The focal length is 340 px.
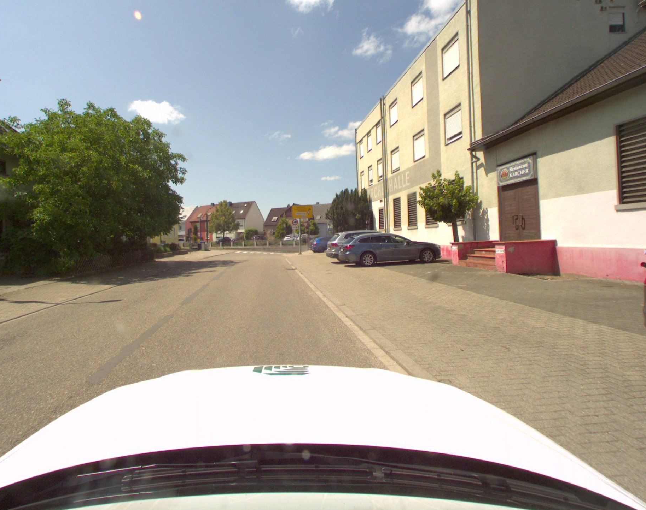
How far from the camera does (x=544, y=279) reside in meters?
11.2

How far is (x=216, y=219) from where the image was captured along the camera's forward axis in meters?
65.9

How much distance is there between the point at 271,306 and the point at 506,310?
4526 millimetres

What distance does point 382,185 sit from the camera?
26.9 meters

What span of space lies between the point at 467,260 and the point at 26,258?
18811 millimetres

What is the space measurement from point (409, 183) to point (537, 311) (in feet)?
54.1

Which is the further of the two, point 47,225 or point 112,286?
point 47,225

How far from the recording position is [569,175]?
37.0 ft

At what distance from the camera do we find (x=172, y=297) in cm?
867

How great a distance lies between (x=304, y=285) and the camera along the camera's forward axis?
10909 mm

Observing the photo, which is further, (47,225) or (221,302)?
(47,225)

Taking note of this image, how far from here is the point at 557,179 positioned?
11.7 meters

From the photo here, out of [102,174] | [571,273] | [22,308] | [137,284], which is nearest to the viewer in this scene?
[22,308]

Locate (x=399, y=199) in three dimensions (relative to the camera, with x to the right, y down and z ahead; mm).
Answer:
(5007, -3790, 24096)

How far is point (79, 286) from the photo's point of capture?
39.0 ft

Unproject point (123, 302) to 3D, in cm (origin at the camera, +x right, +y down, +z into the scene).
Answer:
(-514, 121, 824)

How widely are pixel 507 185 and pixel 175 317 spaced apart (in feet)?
42.2

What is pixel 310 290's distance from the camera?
387 inches

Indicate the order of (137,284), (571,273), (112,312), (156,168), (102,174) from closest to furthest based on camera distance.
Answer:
(112,312), (571,273), (137,284), (102,174), (156,168)

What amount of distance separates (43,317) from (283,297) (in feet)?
17.9

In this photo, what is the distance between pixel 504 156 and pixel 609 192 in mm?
4342

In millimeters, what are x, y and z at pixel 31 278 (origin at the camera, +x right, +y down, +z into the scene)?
(-12450, 1027, 13115)

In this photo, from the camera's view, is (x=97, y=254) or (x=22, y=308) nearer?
(x=22, y=308)
